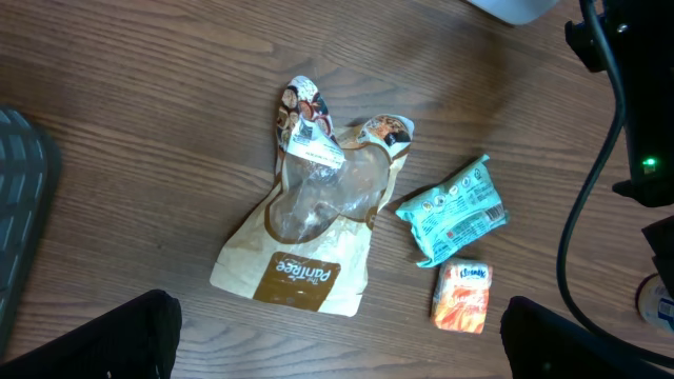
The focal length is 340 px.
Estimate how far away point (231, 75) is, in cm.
32.8
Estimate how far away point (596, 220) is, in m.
0.412
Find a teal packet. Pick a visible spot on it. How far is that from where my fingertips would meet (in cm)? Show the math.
Where the fingertips would meet: at (335, 311), depth ≈ 9.5 cm
Teal packet: at (455, 212), depth ≈ 35.1 cm
Ahead = object depth − fingertip depth = 35.1 − 9.5 = 25.6 cm
Right of the fingertips ≈ 12.1 cm
Down from the fingertips ≈ -1.2 cm
Distance = √(ahead² + right² + down²) = √(25.6² + 12.1² + (-1.2)²) = 28.3 cm
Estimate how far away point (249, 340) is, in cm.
35.1
